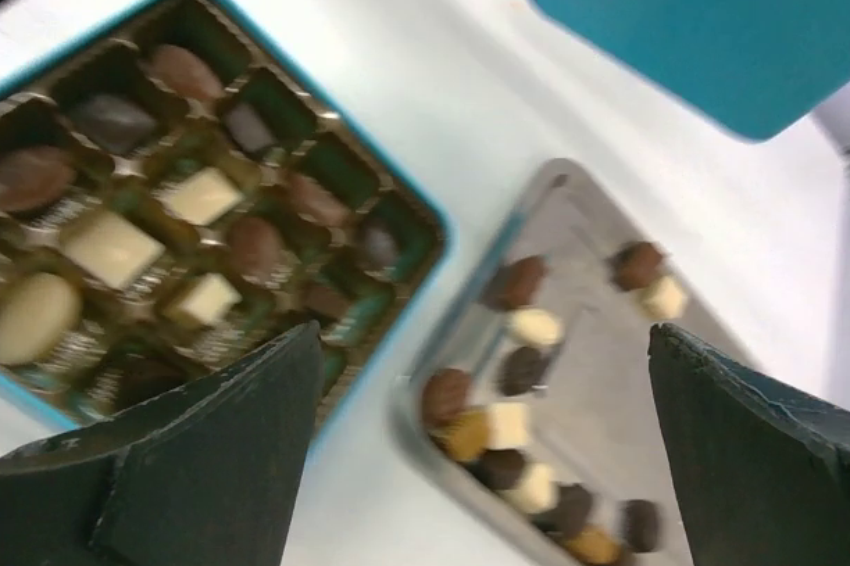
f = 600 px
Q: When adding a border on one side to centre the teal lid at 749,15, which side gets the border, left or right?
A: right
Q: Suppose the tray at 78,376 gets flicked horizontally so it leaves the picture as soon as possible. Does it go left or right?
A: left
